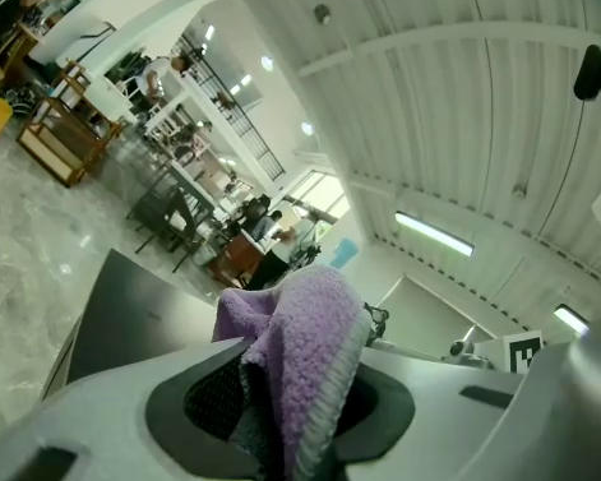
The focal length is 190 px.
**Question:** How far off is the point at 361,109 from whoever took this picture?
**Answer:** approximately 7.1 feet

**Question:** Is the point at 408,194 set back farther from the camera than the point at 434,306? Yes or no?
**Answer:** no

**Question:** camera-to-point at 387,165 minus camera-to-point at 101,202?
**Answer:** approximately 4.5 feet

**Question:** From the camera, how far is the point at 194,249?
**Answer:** approximately 7.5 feet

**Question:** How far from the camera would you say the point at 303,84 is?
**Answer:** approximately 7.1 feet

